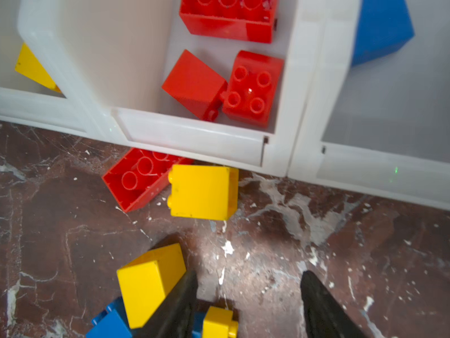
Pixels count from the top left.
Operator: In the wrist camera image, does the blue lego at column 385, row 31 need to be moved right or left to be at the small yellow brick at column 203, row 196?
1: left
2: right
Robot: 1: left
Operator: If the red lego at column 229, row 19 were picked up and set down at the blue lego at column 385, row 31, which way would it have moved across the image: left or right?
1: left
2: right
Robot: 2: right
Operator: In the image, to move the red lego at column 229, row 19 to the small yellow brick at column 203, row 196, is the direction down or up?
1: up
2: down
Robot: 2: down
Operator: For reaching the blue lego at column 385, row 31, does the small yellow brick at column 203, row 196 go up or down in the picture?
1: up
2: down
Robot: 1: up
